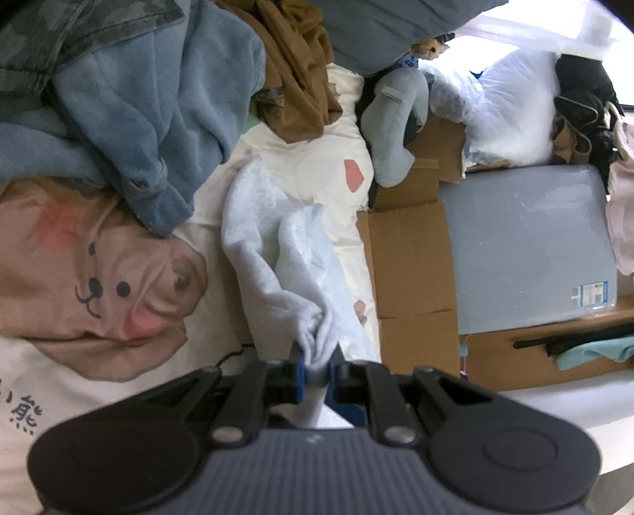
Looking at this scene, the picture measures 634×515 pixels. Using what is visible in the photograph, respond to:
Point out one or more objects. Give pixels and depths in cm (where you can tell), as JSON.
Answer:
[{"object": "grey board", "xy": [527, 246], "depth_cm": 65.7}, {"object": "pale grey-blue fleece garment", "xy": [274, 254]}, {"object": "bear-print cover", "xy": [95, 285], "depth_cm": 15.3}]

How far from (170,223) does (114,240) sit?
1.83 inches

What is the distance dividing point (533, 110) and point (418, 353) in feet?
2.46

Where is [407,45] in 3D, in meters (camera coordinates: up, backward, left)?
(0.480, -0.441, -0.191)

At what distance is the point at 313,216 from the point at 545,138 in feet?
2.36

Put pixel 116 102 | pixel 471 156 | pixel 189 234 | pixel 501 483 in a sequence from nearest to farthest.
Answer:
pixel 501 483 → pixel 116 102 → pixel 189 234 → pixel 471 156

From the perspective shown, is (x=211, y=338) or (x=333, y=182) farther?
(x=333, y=182)

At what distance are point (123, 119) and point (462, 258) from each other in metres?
0.81

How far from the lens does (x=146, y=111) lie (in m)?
0.14

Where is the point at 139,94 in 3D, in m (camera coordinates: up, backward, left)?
(0.117, -0.134, 0.112)

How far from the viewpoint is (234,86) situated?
209 millimetres

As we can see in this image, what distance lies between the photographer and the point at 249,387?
0.270ft

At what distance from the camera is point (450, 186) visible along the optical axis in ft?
2.43

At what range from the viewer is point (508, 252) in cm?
68.5

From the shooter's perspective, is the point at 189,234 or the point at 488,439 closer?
the point at 488,439

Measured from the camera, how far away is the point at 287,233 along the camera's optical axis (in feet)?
0.90

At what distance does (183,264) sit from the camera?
23.2 centimetres

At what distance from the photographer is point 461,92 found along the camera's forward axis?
1.826 ft
